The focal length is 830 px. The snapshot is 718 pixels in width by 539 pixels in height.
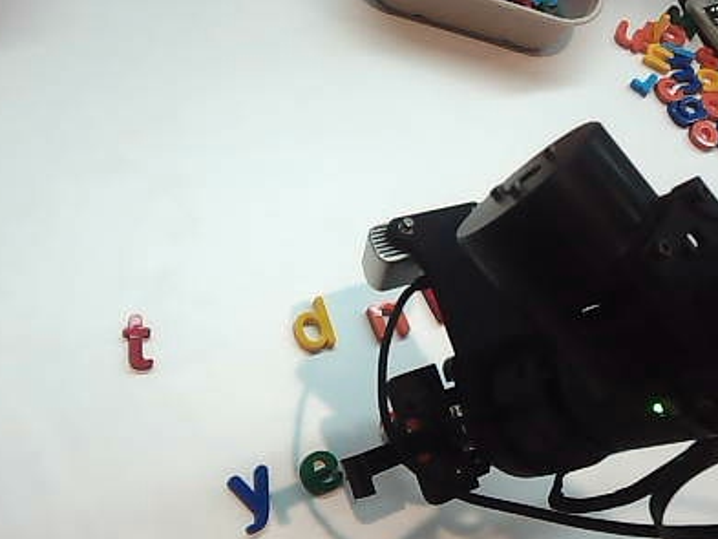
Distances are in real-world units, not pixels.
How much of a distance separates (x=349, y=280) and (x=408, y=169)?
101mm

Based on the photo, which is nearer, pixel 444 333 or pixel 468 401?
pixel 468 401

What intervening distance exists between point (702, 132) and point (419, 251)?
404 millimetres

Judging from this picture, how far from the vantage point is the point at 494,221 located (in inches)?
10.49

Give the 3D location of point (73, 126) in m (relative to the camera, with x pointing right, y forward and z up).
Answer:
(-0.174, 0.517, 0.086)

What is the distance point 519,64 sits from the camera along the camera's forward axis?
0.651 m

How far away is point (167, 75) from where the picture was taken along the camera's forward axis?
55.4 centimetres

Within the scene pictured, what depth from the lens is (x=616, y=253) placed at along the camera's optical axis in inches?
10.04

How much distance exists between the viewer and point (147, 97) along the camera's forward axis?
21.32 inches

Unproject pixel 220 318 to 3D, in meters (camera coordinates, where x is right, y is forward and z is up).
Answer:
(-0.081, 0.484, -0.029)

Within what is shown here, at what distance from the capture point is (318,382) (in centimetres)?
48.2

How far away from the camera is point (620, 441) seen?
29.7 cm

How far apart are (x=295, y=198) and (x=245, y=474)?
0.601ft

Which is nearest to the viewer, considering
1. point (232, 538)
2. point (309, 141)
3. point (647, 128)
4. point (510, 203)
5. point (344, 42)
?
point (510, 203)

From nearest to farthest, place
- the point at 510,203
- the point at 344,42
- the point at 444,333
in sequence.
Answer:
the point at 510,203, the point at 444,333, the point at 344,42

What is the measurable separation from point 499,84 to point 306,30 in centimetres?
15.0

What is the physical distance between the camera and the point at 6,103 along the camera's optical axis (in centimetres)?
51.1

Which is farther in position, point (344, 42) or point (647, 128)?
point (647, 128)

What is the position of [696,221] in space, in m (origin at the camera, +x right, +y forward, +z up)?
(0.106, 0.260, 0.015)

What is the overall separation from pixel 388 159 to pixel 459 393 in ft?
0.829

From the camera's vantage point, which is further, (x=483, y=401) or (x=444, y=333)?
(x=444, y=333)

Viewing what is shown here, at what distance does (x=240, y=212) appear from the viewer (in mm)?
521

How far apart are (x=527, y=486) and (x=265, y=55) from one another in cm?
33.6
